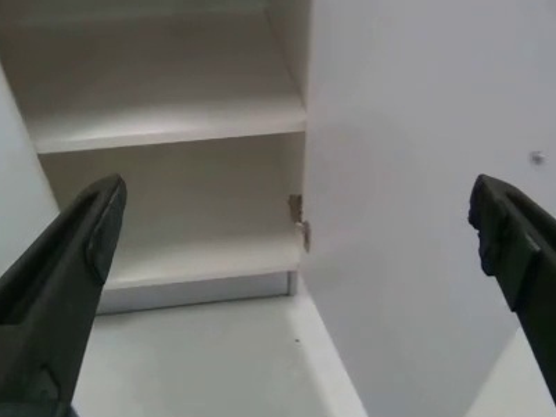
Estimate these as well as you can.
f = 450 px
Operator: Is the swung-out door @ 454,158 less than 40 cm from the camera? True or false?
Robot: true
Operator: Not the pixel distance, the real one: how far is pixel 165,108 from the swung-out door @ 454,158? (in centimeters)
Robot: 43.4 cm
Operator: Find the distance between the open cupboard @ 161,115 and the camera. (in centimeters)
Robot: 62.3 cm
